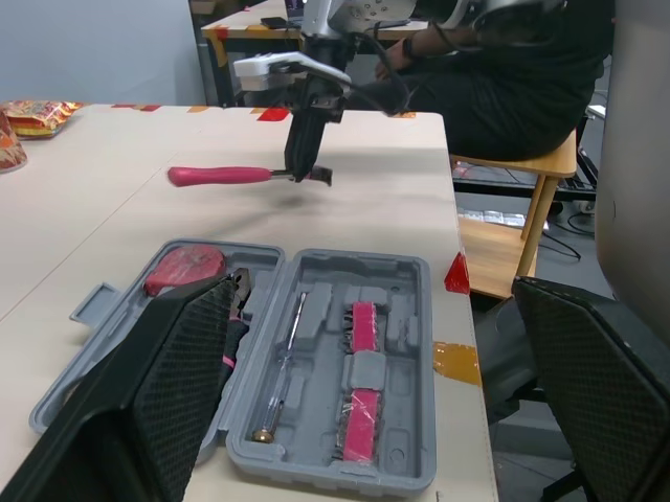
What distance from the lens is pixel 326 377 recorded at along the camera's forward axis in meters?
0.28

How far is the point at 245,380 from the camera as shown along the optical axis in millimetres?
272

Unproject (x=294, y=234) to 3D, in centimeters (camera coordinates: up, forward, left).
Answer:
(1.6, 43.1, 4.3)

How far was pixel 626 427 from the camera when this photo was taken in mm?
64

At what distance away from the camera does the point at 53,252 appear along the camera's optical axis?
1.392ft

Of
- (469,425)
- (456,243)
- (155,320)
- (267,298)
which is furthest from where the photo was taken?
(456,243)

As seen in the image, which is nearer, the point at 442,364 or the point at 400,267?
the point at 442,364

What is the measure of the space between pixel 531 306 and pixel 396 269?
0.891ft

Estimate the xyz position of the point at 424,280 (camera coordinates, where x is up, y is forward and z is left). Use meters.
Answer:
(-0.026, 0.347, -0.074)

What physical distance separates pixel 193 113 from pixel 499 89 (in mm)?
637

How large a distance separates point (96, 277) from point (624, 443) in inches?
16.54

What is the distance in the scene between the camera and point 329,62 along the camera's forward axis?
0.40 m

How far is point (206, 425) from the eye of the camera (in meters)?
0.08

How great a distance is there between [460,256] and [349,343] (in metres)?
0.15

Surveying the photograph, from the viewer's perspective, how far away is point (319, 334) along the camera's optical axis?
0.31 metres

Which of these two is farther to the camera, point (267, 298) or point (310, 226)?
point (310, 226)

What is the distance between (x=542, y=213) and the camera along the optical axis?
3.242ft

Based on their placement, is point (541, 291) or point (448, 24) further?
point (448, 24)

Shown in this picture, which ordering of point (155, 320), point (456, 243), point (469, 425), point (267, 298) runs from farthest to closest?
point (456, 243) → point (267, 298) → point (469, 425) → point (155, 320)

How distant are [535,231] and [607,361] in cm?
105.5

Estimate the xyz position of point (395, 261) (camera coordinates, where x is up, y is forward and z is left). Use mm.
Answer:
(-11, 366, -52)

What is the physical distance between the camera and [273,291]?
0.34m

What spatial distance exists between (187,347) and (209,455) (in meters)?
0.20
